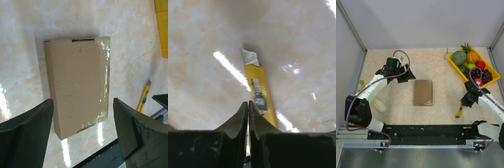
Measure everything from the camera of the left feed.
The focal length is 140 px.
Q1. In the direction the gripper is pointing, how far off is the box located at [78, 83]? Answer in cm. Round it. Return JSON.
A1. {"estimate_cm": 9}

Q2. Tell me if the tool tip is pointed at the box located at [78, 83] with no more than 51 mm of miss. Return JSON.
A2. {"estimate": false}

